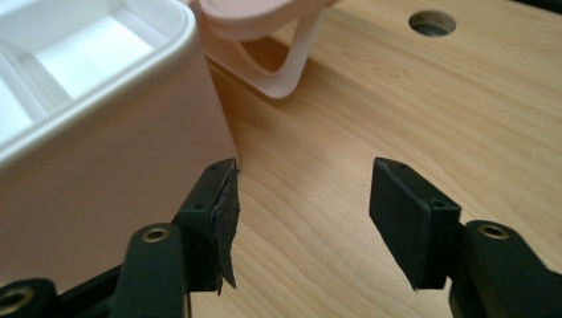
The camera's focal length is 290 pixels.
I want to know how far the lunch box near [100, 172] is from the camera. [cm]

It's 13.6 centimeters away.

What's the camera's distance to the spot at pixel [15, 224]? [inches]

4.8 inches.

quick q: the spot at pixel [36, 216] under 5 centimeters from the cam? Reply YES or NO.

NO.

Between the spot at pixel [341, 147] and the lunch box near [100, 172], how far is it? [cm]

It's about 17.8 centimeters.

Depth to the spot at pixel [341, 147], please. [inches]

I'd say 9.7 inches.

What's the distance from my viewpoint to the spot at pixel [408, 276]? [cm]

Approximately 7.9 centimeters.

